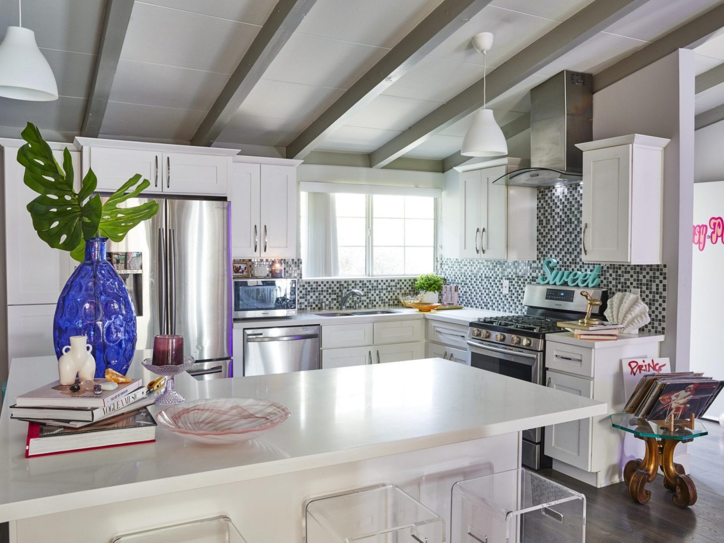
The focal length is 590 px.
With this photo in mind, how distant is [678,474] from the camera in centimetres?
346

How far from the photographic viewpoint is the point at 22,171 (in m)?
4.06

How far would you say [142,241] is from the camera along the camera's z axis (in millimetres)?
4121

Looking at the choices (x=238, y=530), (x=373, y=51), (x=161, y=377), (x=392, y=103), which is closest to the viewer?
(x=238, y=530)

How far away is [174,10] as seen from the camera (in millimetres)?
3158

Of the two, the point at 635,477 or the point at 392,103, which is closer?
the point at 635,477

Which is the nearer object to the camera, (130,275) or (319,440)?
(319,440)

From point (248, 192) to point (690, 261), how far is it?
10.8ft

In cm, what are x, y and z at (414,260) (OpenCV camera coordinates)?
(55, -11, 619)

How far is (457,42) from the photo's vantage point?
12.3ft

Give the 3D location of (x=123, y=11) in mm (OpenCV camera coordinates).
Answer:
(-1190, -1298, 2945)

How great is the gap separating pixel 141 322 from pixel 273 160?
170 cm

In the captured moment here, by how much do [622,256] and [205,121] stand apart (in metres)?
3.20

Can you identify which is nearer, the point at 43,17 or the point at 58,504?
the point at 58,504

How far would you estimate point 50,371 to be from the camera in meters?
2.54

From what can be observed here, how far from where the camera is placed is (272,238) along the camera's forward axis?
4916 mm

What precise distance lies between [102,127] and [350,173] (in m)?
2.24

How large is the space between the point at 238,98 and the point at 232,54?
31 cm

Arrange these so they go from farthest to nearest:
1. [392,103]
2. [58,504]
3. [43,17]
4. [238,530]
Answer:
[392,103] → [43,17] → [238,530] → [58,504]

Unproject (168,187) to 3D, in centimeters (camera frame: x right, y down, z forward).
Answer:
(-142, -62, 433)

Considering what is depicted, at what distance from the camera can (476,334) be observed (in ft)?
14.8

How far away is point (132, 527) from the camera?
1492 mm

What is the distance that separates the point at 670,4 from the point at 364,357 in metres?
3.37
